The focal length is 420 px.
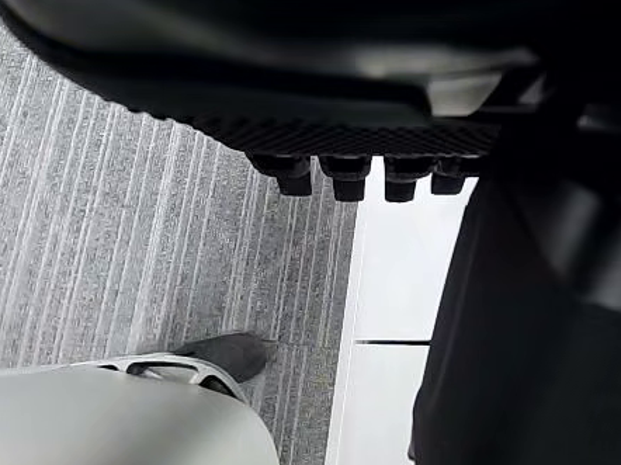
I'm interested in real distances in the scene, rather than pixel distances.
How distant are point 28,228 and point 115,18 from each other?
0.652 meters

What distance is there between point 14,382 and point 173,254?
18.91 inches

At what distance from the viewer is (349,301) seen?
2.018 feet

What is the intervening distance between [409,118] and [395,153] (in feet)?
0.058

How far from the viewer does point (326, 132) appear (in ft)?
0.211

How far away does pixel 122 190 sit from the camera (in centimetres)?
62.8

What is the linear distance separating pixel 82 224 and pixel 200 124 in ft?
2.006

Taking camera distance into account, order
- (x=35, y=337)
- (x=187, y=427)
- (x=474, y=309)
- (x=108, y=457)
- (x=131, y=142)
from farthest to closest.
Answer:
(x=131, y=142)
(x=35, y=337)
(x=187, y=427)
(x=108, y=457)
(x=474, y=309)

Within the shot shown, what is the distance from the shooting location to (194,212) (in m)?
0.629

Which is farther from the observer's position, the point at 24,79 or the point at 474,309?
the point at 24,79

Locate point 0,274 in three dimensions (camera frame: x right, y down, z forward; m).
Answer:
(-0.385, 0.055, 0.593)

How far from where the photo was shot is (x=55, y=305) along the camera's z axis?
0.590 meters

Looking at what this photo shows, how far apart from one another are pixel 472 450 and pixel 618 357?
0.073 feet

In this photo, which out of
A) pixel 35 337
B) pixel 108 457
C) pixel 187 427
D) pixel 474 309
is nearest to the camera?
pixel 474 309

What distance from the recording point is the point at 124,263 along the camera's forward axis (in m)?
0.607

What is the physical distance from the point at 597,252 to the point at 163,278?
612 millimetres

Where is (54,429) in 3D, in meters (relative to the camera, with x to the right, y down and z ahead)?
(-0.069, 0.054, 0.123)

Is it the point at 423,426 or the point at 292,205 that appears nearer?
the point at 423,426

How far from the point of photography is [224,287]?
2.003ft

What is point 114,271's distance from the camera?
60.4 centimetres

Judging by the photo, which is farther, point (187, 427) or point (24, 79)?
point (24, 79)

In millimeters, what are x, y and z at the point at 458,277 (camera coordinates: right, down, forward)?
(21, 6, 58)

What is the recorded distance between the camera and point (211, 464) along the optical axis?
0.445ft
